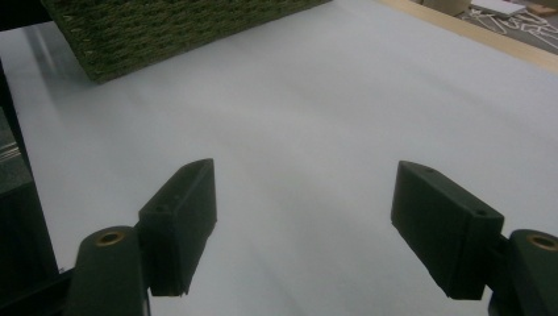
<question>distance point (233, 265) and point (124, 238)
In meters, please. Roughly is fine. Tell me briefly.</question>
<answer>Roughly 0.13 m in a straight line.</answer>
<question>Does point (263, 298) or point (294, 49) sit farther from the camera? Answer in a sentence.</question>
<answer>Point (294, 49) is the farther one.</answer>
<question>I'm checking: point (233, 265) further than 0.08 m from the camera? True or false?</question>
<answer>true</answer>
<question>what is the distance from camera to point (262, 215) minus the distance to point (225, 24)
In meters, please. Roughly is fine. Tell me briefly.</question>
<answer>Estimated -0.16 m.</answer>
